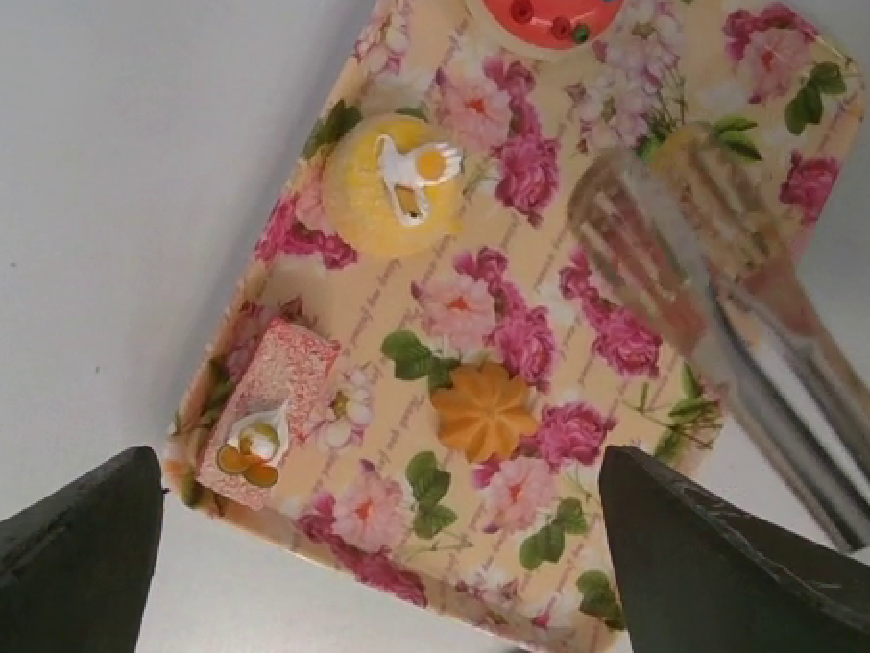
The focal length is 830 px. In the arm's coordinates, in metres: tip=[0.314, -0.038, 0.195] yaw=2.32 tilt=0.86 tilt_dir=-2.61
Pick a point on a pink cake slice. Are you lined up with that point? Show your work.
Pink cake slice: at (287, 373)
Going straight down, the gripper lands at: (286, 396)
Gap right in the image ≈ 0.001 m
Gap up in the image ≈ 0.009 m
Image right, in the arm's axes = (cos(yaw), sin(yaw)) = (cos(2.32), sin(2.32)) = (-0.681, 0.732)
Image up, in the arm's axes = (-sin(yaw), cos(yaw)) = (-0.732, -0.681)
Move = gap right · image right + gap up · image up = 0.001 · (-0.681, 0.732) + 0.009 · (-0.732, -0.681) = (-0.007, -0.005) m
New position = tip + move = (0.314, -0.038) + (-0.007, -0.005) = (0.307, -0.043) m
Distance to move = √((-0.007)² + (-0.005)²) = 0.009 m
Lined up (within 0.02 m)? 0.009 < 0.02, so yes
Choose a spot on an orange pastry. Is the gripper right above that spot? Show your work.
Orange pastry: at (484, 411)
Going straight down, the gripper lands at: (286, 396)
Gap right in the image ≈ 0.082 m
Gap up in the image ≈ -0.010 m
Image right, in the arm's axes = (cos(yaw), sin(yaw)) = (cos(2.32), sin(2.32)) = (-0.681, 0.732)
Image up, in the arm's axes = (-sin(yaw), cos(yaw)) = (-0.732, -0.681)
Move = gap right · image right + gap up · image up = 0.082 · (-0.681, 0.732) + (-0.010) · (-0.732, -0.681) = (-0.049, 0.067) m
New position = tip + move = (0.314, -0.038) + (-0.049, 0.067) = (0.265, 0.029) m
Distance to move = √((-0.049)² + 0.067²) = 0.083 m
Lined up (within 0.02 m)? 0.083 ≥ 0.02, so no
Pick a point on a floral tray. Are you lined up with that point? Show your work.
Floral tray: at (473, 536)
Going straight down, the gripper lands at: (286, 396)
Gap right in the image ≈ 0.083 m
Gap up in the image ≈ -0.065 m
Image right, in the arm's axes = (cos(yaw), sin(yaw)) = (cos(2.32), sin(2.32)) = (-0.681, 0.732)
Image up, in the arm's axes = (-sin(yaw), cos(yaw)) = (-0.732, -0.681)
Move = gap right · image right + gap up · image up = 0.083 · (-0.681, 0.732) + (-0.065) · (-0.732, -0.681) = (-0.009, 0.105) m
New position = tip + move = (0.314, -0.038) + (-0.009, 0.105) = (0.305, 0.067) m
Distance to move = √((-0.009)² + 0.105²) = 0.105 m
Lined up (within 0.02 m)? 0.105 ≥ 0.02, so no
